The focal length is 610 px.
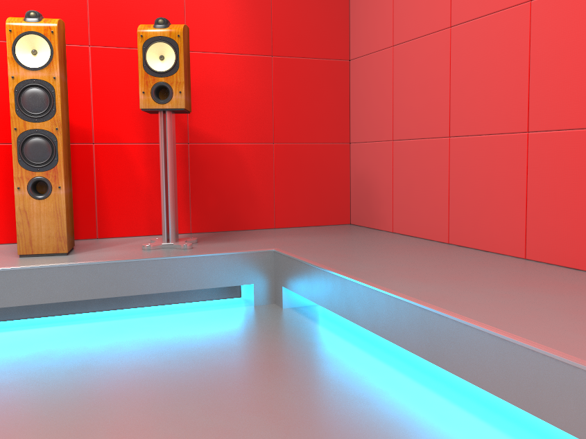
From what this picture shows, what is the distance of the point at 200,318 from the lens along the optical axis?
2.56 metres

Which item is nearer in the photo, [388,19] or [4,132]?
[4,132]

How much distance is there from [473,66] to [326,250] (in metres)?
1.03

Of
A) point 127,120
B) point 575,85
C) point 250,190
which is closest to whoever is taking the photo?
point 575,85

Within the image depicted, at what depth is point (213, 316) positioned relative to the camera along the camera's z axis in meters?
2.61

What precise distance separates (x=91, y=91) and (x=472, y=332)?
2427 mm

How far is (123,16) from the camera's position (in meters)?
3.20

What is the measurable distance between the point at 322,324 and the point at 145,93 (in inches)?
51.1

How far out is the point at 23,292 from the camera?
241 cm

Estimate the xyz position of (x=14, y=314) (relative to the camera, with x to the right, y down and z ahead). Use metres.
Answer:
(-1.16, 0.40, 2.59)

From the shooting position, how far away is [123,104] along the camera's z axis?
324cm

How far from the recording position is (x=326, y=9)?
3.63 metres

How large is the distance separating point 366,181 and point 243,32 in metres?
1.10

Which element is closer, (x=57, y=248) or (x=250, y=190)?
(x=57, y=248)

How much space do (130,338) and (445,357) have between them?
1221mm

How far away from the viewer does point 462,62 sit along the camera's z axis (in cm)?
273

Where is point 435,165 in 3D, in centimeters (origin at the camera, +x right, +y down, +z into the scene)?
(69, -26, 295)

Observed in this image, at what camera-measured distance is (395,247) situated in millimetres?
2804

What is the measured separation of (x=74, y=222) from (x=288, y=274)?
1.27 meters

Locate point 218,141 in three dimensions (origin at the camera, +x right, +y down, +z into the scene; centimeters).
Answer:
(-42, -44, 345)

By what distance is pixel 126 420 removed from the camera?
1570mm

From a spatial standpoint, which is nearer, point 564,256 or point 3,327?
point 564,256

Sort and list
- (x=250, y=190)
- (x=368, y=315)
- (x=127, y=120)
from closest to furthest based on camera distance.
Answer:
1. (x=368, y=315)
2. (x=127, y=120)
3. (x=250, y=190)
